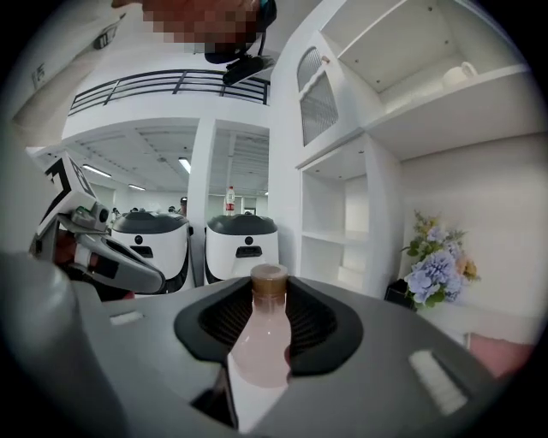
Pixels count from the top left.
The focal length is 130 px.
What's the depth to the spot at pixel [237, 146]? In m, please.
2.425
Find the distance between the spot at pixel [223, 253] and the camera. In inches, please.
30.2
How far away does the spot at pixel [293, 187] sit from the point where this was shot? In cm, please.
105.2
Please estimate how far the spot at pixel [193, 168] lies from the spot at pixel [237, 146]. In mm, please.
1377
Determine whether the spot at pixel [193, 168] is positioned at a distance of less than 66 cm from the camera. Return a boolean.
false
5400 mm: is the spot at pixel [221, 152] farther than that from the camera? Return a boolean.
false
